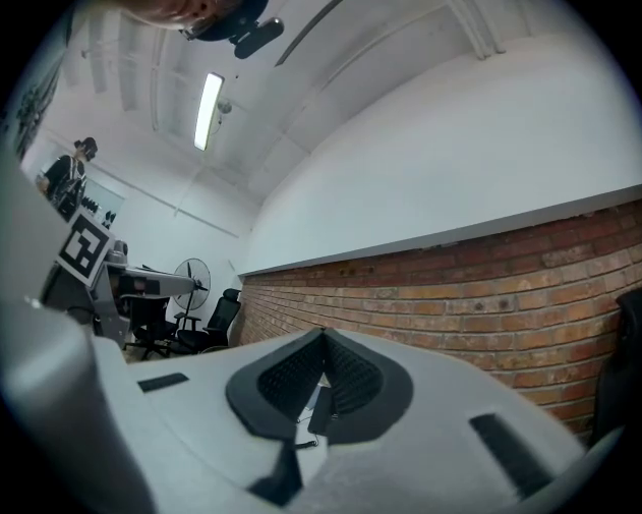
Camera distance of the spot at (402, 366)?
Somewhere near 0.061 m.

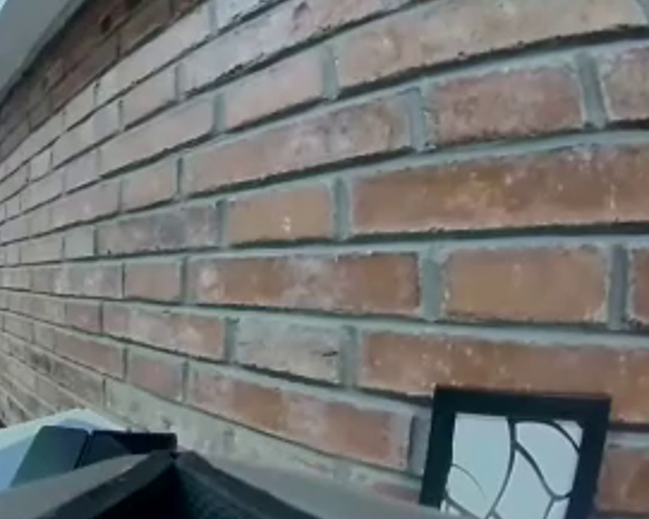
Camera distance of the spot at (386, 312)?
Somewhere near 0.279 m.

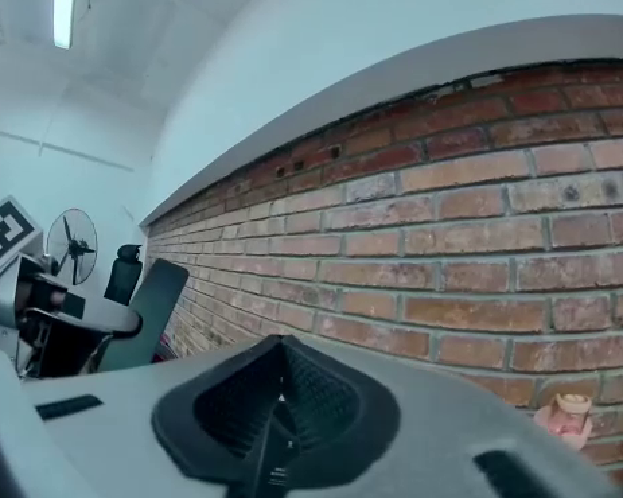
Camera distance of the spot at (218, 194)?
Somewhere near 0.841 m.

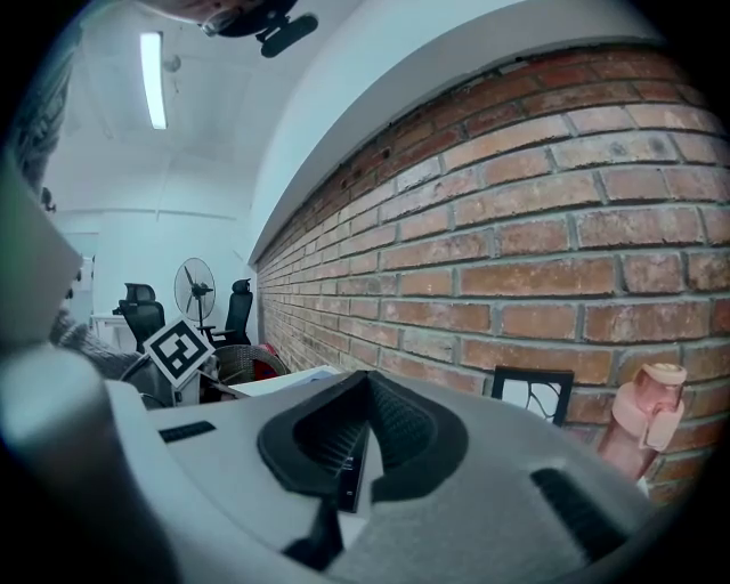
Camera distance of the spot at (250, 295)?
Somewhere near 1.590 m.

